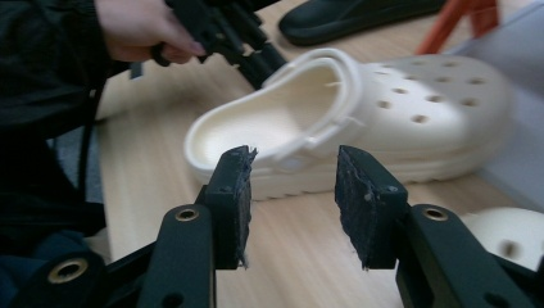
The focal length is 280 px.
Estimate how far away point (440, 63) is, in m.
0.234
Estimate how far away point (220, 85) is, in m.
0.369
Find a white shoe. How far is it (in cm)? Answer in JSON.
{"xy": [418, 109], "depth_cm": 20.3}
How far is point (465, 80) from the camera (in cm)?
21.5
